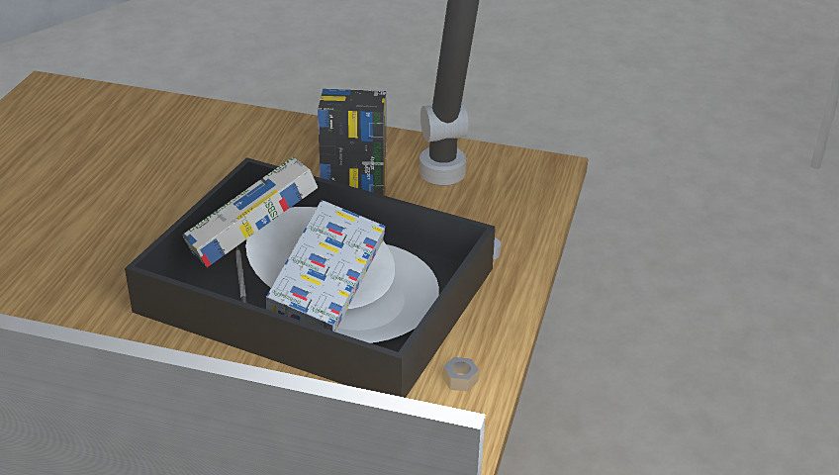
Depth to the pen at pixel 240,275, please. Give it in metres. Just the number.
1.60

How far is it from the box at pixel 353,138 over to the point at 417,259, in metres? Just the number.
0.21

How far away does the nut at pixel 461,368 sit from the point where this was shot, in metres? Just the number.
1.45

What depth would a depth sensor at the camera report for the box at pixel 353,138, in metres? Just the number.
1.69

What is the distance between the camera and the point at 547,322, in metres? Just the number.
2.57

Depth estimate for the point at 334,100, please. Give it in metres. Just the number.
1.68

what is distance of the point at 611,207 to the camera
Give it in metres. Just the number.
2.93

